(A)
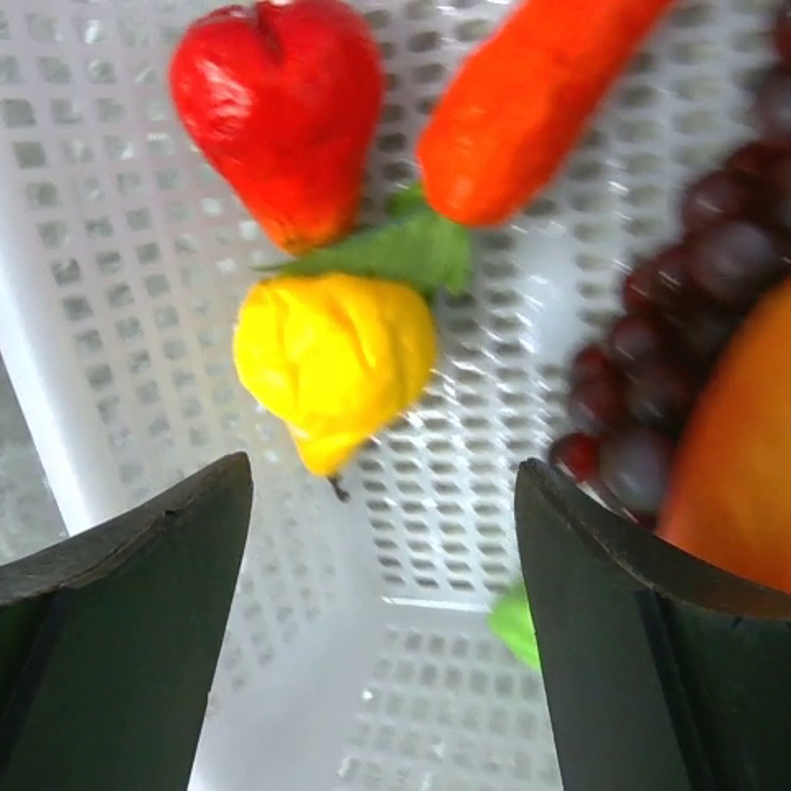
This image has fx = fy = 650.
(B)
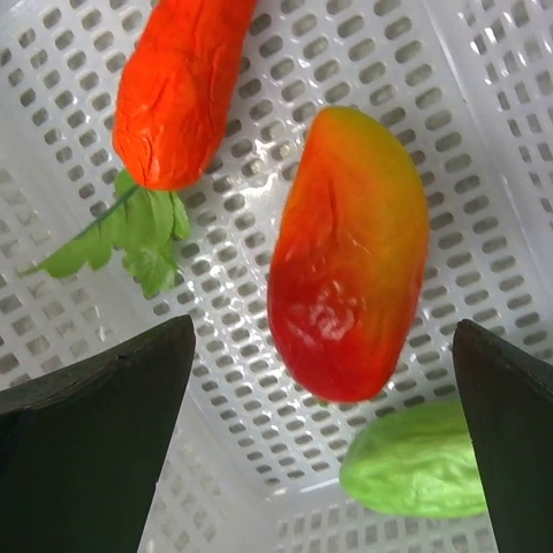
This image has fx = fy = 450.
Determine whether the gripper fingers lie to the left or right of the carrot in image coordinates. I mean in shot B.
right
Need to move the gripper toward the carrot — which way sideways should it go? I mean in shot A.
right
